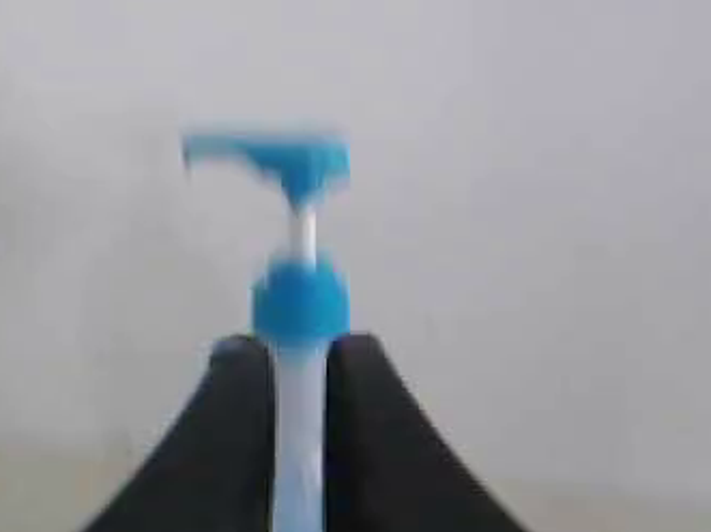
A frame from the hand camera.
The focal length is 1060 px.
Comparing point <166, 307> with point <387, 496>, the object at greater depth is point <166, 307>.
The camera sees point <424, 271> at a depth of 65 centimetres.
The camera is separated from point <484, 80> by 62 centimetres.
In camera coordinates, point <587, 492> has a depth of 69 centimetres.
The distance between the lens and point <471, 71> is 62 centimetres.
The distance from the camera to point <160, 129> is 63 centimetres.
Point <484, 80> lies at a distance from point <166, 307> of about 24 centimetres.
